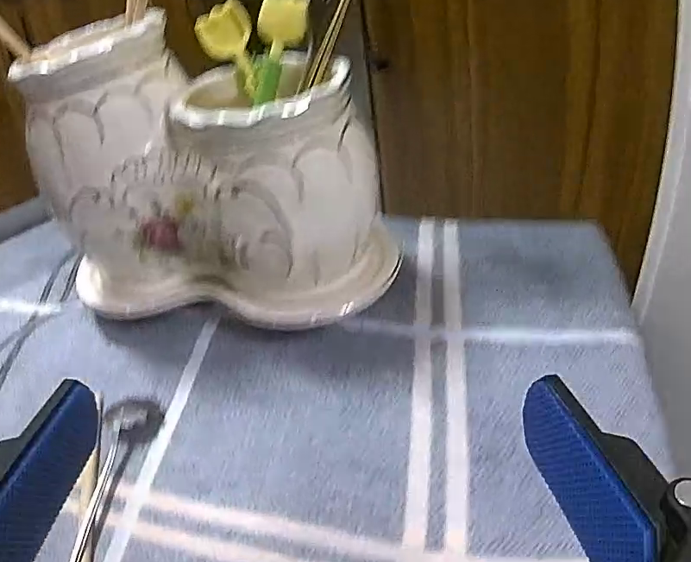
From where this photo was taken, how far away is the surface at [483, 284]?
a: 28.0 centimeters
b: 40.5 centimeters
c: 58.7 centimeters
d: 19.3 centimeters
a
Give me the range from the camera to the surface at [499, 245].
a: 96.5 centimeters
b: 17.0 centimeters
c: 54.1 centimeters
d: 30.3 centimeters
d
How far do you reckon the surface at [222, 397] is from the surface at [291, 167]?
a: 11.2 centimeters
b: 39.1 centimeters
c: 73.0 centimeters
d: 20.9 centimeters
a
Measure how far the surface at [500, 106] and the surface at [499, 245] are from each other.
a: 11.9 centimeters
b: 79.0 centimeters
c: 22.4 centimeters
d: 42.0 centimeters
c
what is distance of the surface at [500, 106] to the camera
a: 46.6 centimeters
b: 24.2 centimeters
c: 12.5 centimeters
a
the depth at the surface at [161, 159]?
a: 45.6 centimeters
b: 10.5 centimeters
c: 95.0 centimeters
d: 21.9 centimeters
d
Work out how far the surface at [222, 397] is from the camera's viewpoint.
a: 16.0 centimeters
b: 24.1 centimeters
b
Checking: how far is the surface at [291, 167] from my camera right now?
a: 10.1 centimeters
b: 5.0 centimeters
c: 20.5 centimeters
c
